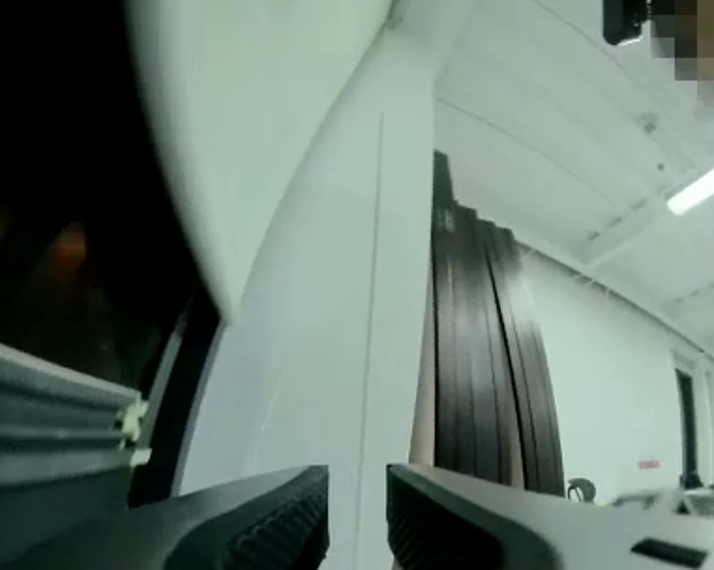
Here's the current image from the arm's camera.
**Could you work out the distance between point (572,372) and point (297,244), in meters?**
approximately 2.4 metres

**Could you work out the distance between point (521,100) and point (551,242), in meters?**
approximately 1.3 metres

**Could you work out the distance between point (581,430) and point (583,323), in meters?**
approximately 0.9 metres

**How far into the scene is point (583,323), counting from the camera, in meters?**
approximately 2.1 metres

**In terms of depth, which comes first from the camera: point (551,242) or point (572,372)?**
point (572,372)

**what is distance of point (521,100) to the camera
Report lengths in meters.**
approximately 1.3 metres

